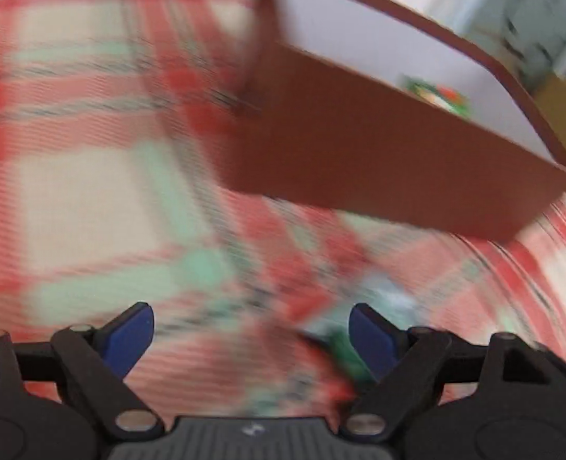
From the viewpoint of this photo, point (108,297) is 16.7 centimetres away.
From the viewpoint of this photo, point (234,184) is 23.3 centimetres away.
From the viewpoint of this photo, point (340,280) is 22.7 centimetres away.
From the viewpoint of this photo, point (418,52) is 34.7 centimetres away.
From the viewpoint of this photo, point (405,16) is 31.5 centimetres away.
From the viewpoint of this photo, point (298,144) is 20.8 centimetres away.
